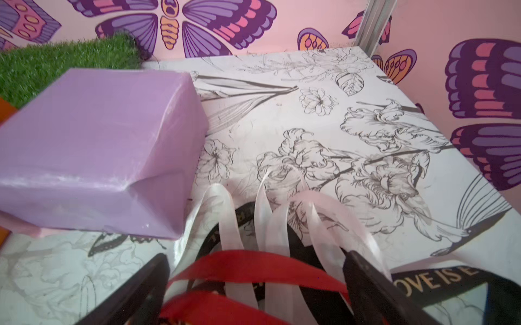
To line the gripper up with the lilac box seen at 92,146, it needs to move 11.2 cm left.
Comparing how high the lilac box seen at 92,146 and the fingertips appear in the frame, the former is higher.
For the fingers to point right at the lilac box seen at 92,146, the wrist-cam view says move up.
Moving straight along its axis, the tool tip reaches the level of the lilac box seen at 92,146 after 5.2 cm.
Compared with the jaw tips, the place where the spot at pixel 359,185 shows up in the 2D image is higher.
